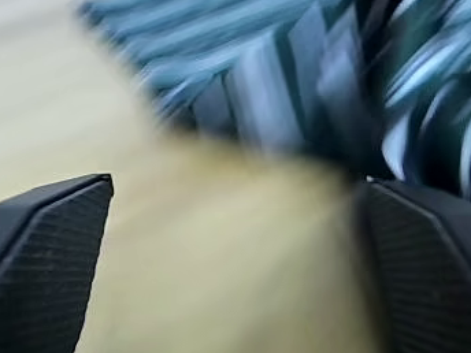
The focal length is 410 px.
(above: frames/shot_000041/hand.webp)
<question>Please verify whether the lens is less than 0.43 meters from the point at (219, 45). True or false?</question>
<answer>true</answer>
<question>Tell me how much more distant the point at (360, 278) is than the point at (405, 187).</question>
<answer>0.031 meters</answer>
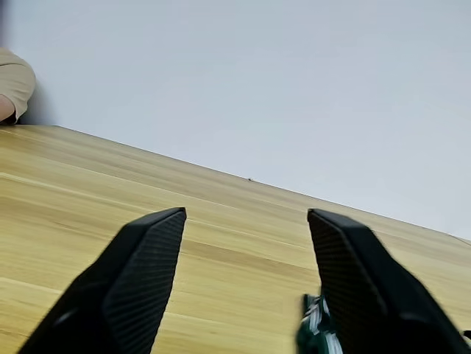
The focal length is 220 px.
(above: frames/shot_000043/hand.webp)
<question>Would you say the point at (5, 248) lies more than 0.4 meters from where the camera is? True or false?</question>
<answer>false</answer>
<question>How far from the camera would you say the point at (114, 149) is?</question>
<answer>0.667 meters</answer>
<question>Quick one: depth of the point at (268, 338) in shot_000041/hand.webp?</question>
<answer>0.108 meters</answer>
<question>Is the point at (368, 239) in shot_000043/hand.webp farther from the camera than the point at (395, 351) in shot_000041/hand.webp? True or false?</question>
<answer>false</answer>
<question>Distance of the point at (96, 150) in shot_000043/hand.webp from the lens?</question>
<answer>0.605 meters</answer>
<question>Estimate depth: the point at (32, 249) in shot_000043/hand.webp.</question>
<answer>0.231 meters</answer>
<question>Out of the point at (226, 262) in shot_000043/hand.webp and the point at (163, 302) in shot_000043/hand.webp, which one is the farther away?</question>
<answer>the point at (226, 262) in shot_000043/hand.webp</answer>
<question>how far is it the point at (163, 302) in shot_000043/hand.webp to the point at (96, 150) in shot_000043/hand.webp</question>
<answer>0.657 meters</answer>
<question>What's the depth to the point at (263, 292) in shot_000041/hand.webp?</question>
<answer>0.117 meters</answer>
